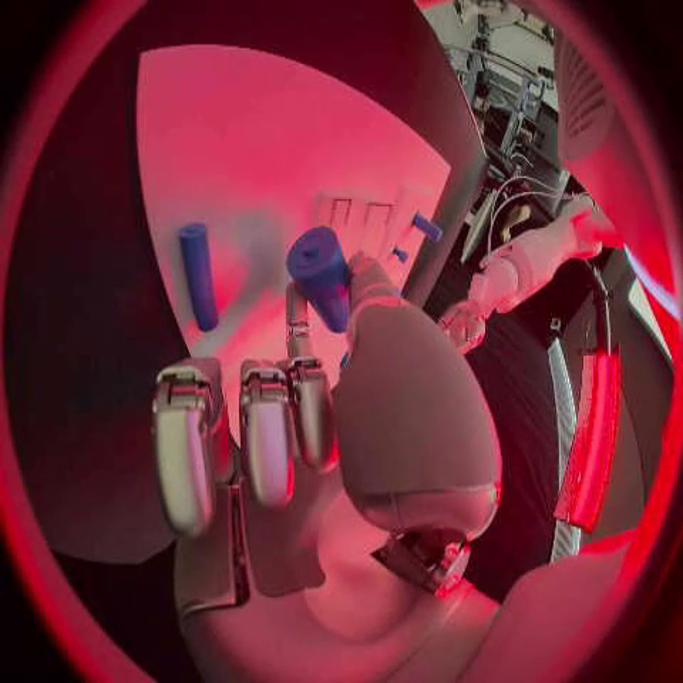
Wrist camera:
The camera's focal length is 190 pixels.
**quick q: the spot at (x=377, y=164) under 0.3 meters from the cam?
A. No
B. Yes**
B

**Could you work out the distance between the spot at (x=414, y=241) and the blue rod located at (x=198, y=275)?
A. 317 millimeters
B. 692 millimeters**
A

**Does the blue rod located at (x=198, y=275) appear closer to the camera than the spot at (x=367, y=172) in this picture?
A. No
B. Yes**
B

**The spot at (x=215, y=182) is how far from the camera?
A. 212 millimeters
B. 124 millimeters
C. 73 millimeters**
C

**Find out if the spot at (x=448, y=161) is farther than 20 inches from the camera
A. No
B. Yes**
A

